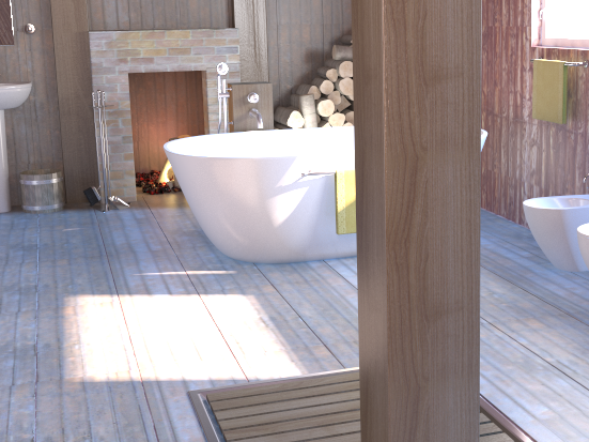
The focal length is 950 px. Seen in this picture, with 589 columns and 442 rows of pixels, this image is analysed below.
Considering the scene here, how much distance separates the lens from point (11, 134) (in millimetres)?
7336

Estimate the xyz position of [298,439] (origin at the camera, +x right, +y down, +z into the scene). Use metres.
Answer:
(0.02, 0.72, 3.16)

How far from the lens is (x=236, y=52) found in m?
7.42

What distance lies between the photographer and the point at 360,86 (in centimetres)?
244

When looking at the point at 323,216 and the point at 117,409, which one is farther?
the point at 323,216

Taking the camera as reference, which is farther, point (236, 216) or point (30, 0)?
point (30, 0)

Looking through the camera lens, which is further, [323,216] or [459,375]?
[323,216]

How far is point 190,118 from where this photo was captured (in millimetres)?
8820

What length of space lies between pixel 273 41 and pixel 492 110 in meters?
2.07

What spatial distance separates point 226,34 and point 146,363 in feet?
13.0

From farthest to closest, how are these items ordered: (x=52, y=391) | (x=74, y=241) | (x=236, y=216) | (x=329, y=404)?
1. (x=74, y=241)
2. (x=236, y=216)
3. (x=52, y=391)
4. (x=329, y=404)

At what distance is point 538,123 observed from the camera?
5843 mm

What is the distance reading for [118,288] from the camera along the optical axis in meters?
5.07

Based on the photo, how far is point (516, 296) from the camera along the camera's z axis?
4.63m

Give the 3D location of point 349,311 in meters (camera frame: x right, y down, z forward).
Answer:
(0.26, 0.43, 4.51)

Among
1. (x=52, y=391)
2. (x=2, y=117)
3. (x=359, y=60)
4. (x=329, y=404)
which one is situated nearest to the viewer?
(x=359, y=60)

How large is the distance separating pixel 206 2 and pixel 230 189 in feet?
9.29

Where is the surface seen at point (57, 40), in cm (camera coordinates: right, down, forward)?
(-176, -135, 719)

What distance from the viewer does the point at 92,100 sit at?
734 centimetres

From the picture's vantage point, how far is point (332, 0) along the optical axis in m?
7.74

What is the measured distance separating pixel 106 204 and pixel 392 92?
17.2 ft

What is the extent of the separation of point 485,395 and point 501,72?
334cm

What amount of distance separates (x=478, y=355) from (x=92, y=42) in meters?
5.35
